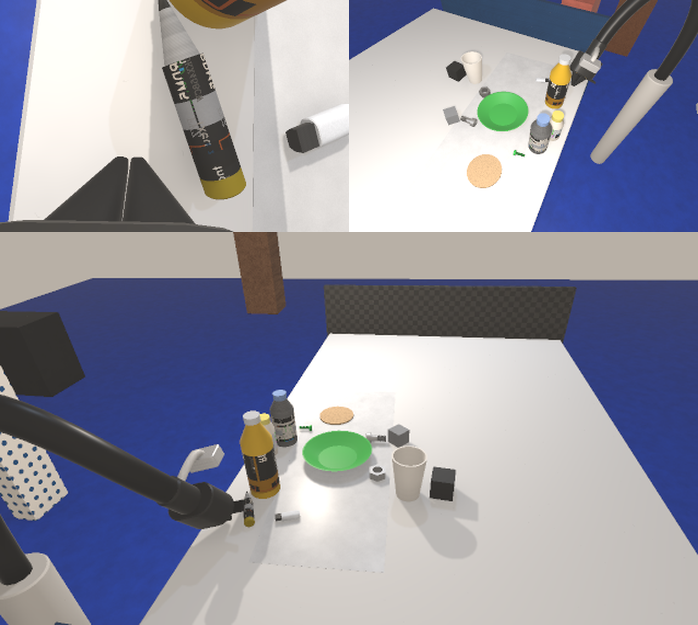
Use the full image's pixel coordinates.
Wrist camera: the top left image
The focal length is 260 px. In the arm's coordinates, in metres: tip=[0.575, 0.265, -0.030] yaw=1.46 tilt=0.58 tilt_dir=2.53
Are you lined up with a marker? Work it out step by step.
Marker: pixel (199, 110)
Going straight down, the gripper lands at: (126, 160)
Gap right in the picture ~ 0.026 m
Gap up in the picture ~ 0.023 m
Picture right, in the arm's axes = (cos(yaw), sin(yaw)) = (cos(1.46), sin(1.46)) = (0.111, 0.994)
Picture up, in the arm's axes = (-sin(yaw), cos(yaw)) = (-0.994, 0.111)
Move = gap right * picture right + gap up * picture up = 0.026 * (0.111, 0.994) + 0.023 * (-0.994, 0.111) = (-0.020, 0.028) m
Goal = tip + move = (0.575, 0.265) + (-0.020, 0.028) = (0.555, 0.293) m
Length of the move = sqrt((-0.020)**2 + 0.028**2) = 0.034 m
Lined up (within 0.02 m)? 0.034 >= 0.02, so no
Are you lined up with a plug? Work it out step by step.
Plug: pixel (325, 127)
Going straight down, the gripper lands at: (126, 160)
Gap right in the picture ~ 0.100 m
Gap up in the picture ~ 0.015 m
Picture right, in the arm's axes = (cos(yaw), sin(yaw)) = (cos(1.46), sin(1.46)) = (0.111, 0.994)
Picture up, in the arm's axes = (-sin(yaw), cos(yaw)) = (-0.994, 0.111)
Move = gap right * picture right + gap up * picture up = 0.100 * (0.111, 0.994) + 0.015 * (-0.994, 0.111) = (-0.004, 0.101) m
Goal = tip + move = (0.575, 0.265) + (-0.004, 0.101) = (0.571, 0.366) m
Length of the move = sqrt((-0.004)**2 + 0.101**2) = 0.101 m
Lined up (within 0.02 m)? 0.101 >= 0.02, so no
